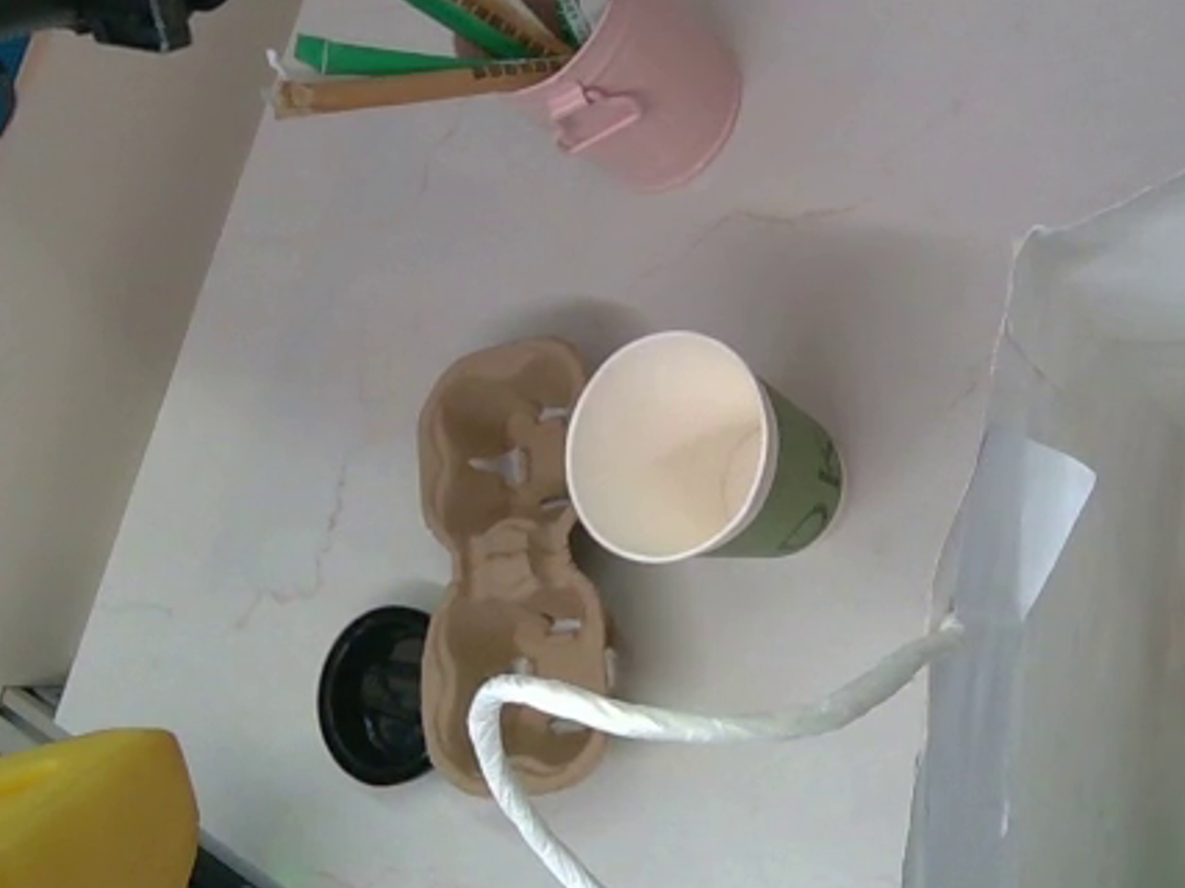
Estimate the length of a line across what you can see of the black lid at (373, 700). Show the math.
Real size: about 8.7 cm
Opposite edges: (372, 609), (375, 784)
Size in pixels = sqrt((375 - 372)^2 + (784 - 609)^2) = 175 px
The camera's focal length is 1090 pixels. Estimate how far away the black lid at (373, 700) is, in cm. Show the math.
Distance = focal length * real size / size in pixels = 1090 * 8.7 / 175 = 54.2 cm
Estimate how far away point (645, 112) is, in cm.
50.9
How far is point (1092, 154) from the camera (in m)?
0.466
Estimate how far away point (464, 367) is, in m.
0.553
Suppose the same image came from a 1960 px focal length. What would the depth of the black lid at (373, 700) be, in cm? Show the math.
Distance = focal length * real size / size in pixels = 1960 * 8.7 / 175 = 97.4 cm
